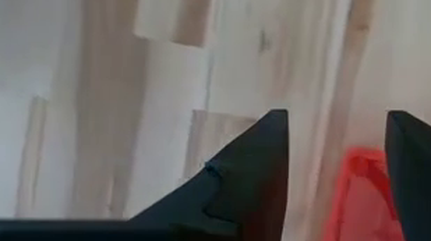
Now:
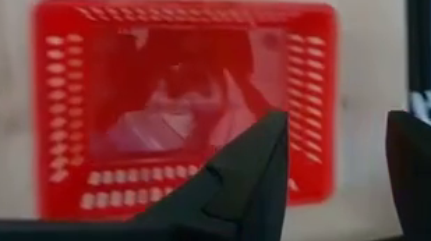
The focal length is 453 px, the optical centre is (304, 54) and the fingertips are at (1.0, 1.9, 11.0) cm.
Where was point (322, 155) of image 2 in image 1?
out of view
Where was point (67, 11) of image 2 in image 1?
[367, 160]
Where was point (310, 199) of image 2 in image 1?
out of view
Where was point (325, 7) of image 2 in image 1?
out of view
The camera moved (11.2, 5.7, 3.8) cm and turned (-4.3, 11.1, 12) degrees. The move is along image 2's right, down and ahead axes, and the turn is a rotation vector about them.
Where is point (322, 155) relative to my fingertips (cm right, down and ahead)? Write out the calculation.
Match in image 1: out of view, so can't triangulate
Depth by eye ≈ 26.8 cm
Right of the camera = (x - centre x) * depth / focal length = (322 - 304) * 26.8 / 453 = 1.1 cm
Down from the camera = (y - centre y) * depth / focal length = (155 - 54) * 26.8 / 453 = 6.0 cm
Offset = (right, down, depth) - fingertips = (1.1, 6.0, 26.8) - (1.0, 1.9, 11.0) = (0.1, 4.1, 15.8) cm
Would closing now pinch that exact spot? no
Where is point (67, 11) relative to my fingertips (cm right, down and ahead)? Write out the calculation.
Match in image 1: (367, 160)
Lens distortion: small
Without the rotation = (367, 160) rotated by (4.3, -11.1, -12) degrees = (296, 118)
Parallax in x = 296 - 67 = 229 px
Pixels from centre = 296 - 304 = -8 px
Depth = (focal length * move right - pixels from centre * move ahead) / parallax = (453 * 11.2 - (-8) * 3.8) / 229 = (5073.6 - (-30.4)) / 229 = 5104 / 229 = 22.3 cm
Right of the camera = (x - centre x) * depth / focal length = (67 - 304) * 22.3 / 453 = -11.7 cm
Down from the camera = (y - centre y) * depth / focal length = (11 - 54) * 22.3 / 453 = -2.1 cm
Offset = (right, down, depth) - fingertips = (-11.7, -2.1, 22.3) - (1.0, 1.9, 11.0) = (-12.7, -4.0, 11.3) cm
Would closing now pinch that exact spot? no
